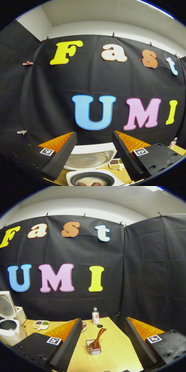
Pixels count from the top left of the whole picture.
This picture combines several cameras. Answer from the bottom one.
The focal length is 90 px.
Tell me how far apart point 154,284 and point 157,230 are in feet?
2.157

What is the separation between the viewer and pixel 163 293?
1.848 ft

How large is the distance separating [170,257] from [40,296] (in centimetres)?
130.6

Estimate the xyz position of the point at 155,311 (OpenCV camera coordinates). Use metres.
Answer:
(0.583, 0.354, 0.601)

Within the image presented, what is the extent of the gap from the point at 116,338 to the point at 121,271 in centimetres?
83.7

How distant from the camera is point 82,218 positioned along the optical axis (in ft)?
2.836

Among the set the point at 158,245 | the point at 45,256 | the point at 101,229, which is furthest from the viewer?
the point at 101,229

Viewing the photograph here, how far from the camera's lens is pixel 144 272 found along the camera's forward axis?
0.767m

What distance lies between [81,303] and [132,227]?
1243 millimetres

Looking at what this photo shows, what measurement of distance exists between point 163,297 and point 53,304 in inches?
42.24

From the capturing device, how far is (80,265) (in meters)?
0.877

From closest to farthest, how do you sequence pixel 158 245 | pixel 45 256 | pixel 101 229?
pixel 158 245, pixel 45 256, pixel 101 229

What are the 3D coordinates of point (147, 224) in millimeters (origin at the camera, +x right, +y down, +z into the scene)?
(603, -735, 656)

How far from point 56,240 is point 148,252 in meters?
0.975

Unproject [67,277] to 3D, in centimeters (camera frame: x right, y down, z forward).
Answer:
(-25.7, -1.7, 84.3)

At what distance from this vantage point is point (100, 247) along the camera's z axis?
938mm

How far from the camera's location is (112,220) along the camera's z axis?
41.04 inches

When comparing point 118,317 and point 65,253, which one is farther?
point 118,317

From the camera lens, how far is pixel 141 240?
2.529ft

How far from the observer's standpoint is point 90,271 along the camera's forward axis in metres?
0.907

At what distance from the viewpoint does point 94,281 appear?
92.5 cm

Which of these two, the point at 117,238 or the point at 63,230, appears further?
the point at 117,238
